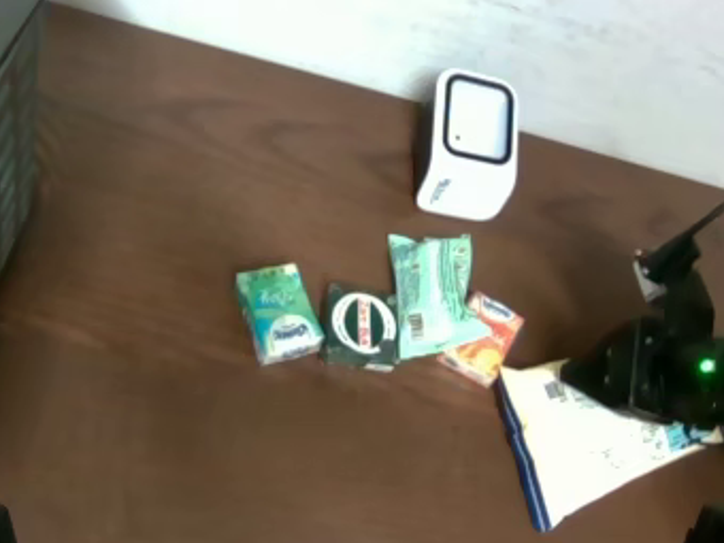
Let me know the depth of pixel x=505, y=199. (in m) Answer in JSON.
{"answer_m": 0.736}
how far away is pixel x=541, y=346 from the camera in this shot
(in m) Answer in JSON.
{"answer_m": 0.653}
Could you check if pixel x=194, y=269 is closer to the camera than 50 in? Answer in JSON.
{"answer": true}
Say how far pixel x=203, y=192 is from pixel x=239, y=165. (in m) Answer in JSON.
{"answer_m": 0.049}
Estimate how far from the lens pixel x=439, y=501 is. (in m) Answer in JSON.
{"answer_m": 0.543}
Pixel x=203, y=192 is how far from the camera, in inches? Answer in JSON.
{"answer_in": 24.3}
